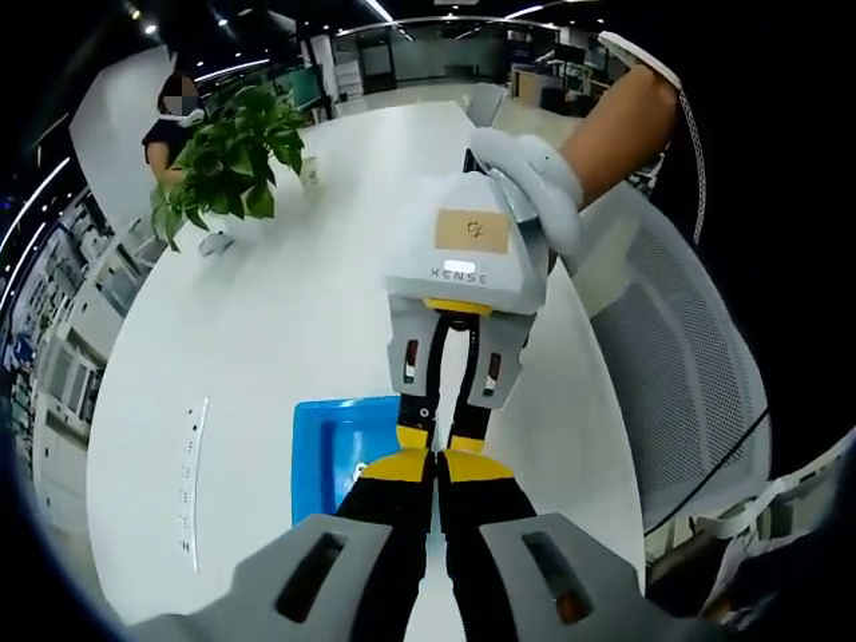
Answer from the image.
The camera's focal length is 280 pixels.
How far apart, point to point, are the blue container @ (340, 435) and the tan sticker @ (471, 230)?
They're about 0.279 meters apart.
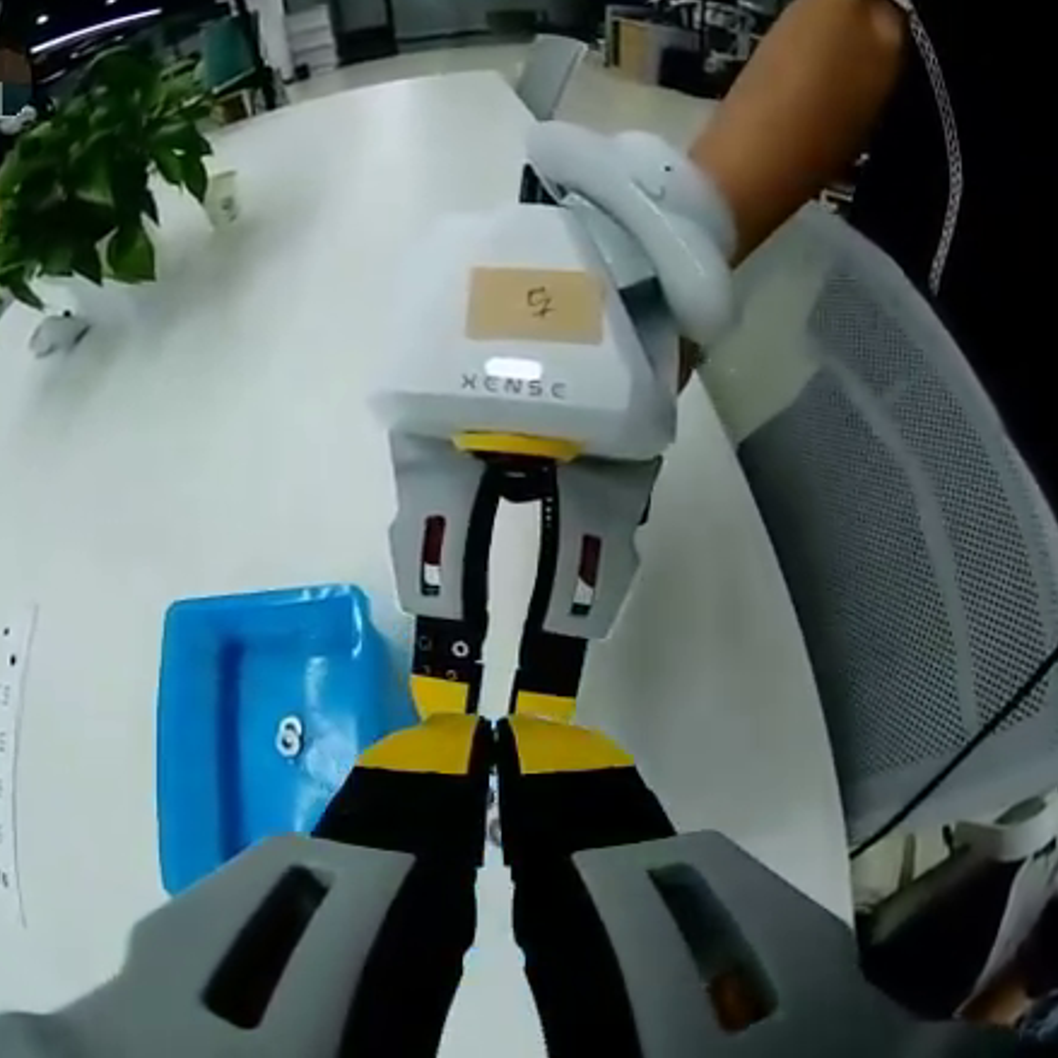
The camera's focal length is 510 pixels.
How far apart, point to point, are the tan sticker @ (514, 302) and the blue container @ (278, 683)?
They're about 0.260 meters apart.
